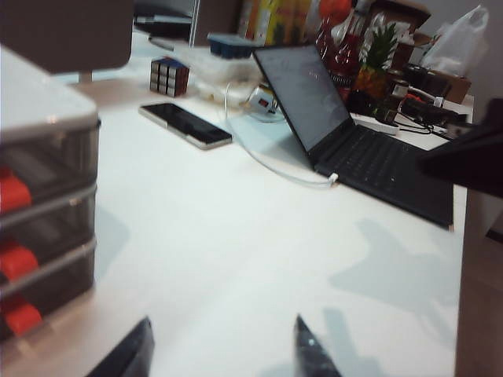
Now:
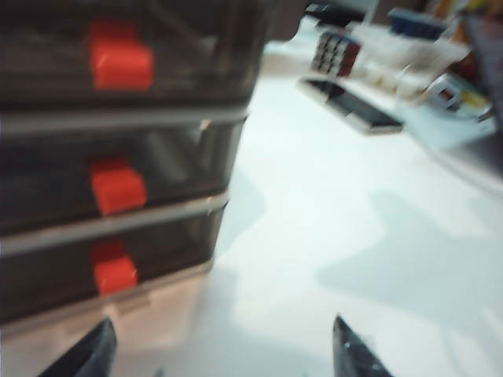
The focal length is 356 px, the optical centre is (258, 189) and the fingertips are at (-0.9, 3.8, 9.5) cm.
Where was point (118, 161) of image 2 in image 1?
[12, 243]
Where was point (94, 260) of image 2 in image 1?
[5, 311]
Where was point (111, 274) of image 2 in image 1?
[20, 318]
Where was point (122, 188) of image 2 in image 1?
[21, 262]
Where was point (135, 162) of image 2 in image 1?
[23, 238]
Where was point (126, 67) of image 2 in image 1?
[14, 197]
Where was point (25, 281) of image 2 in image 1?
out of view
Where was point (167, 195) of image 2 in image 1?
[50, 253]
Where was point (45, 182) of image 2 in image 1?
out of view
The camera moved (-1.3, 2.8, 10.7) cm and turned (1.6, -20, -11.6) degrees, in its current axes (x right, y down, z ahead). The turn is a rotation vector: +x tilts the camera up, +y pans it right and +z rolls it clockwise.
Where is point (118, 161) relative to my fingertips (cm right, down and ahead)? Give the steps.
Match in image 1: (12, 243)
Lens distortion: small
Corrected for the turn = (12, 243) rotated by (-1.6, 20, 11.6) degrees = (158, 213)
Parallax in y = 213 - 161 = 52 px
Pixels from centre = 213 - 189 = 24 px
Depth = (focal length × move down - pixels from centre × move ahead) / parallax = (356 × 2.8 - 24 × 10.7) / 52 = (996.8 - 256.8) / 52 = 740 / 52 = 14.2 cm
Right of the camera = (x - centre x) × depth / focal length = (118 - 258) × 14.2 / 356 = -5.6 cm
Down from the camera = (y - centre y) × depth / focal length = (161 - 189) × 14.2 / 356 = -1.1 cm
Offset = (right, down, depth) - fingertips = (-5.6, -1.1, 14.2) - (-0.9, 3.8, 9.5) = (-4.7, -4.9, 4.7) cm
If I closed now, would that point be between the fingertips? no
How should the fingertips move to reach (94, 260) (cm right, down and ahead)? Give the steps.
Match in image 1: (5, 311)
Lens distortion: small
Corrected for the turn = (5, 311) rotated by (-1.6, 20, 11.6) degrees = (142, 267)
Parallax in x = 142 - 94 = 48 px
Pixels from centre = 142 - 258 = -116 px
Depth = (focal length × move right - pixels from centre × move ahead) / parallax = (356 × (-1.3) - (-116) × 10.7) / 48 = (-462.8 - (-1241.2)) / 48 = 778.4 / 48 = 16.2 cm
Right of the camera = (x - centre x) × depth / focal length = (94 - 258) × 16.2 / 356 = -7.5 cm
Down from the camera = (y - centre y) × depth / focal length = (260 - 189) × 16.2 / 356 = 3.2 cm
Offset = (right, down, depth) - fingertips = (-7.5, 3.2, 16.2) - (-0.9, 3.8, 9.5) = (-6.6, -0.6, 6.7) cm
If I closed now, would that point be between the fingertips? no
